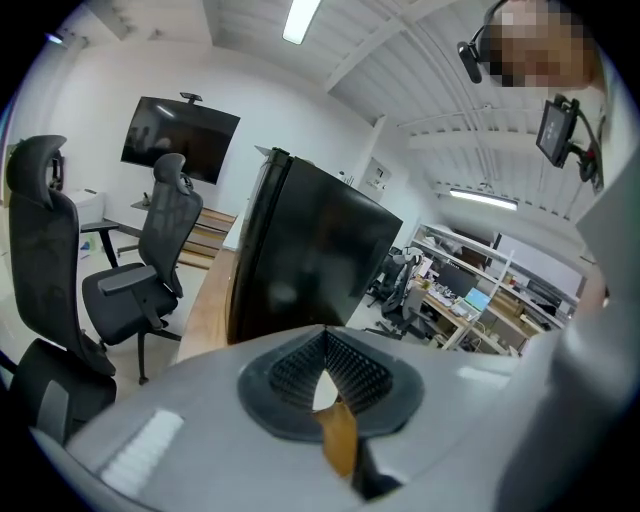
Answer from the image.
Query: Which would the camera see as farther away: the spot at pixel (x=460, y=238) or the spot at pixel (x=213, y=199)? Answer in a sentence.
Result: Measured from the camera, the farther of the spot at pixel (x=460, y=238) and the spot at pixel (x=213, y=199) is the spot at pixel (x=460, y=238).
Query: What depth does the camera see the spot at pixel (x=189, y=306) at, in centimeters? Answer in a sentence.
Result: The picture puts the spot at pixel (x=189, y=306) at a depth of 104 cm.
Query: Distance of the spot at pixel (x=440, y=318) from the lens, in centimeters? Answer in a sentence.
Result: Measured from the camera, the spot at pixel (x=440, y=318) is 233 cm away.
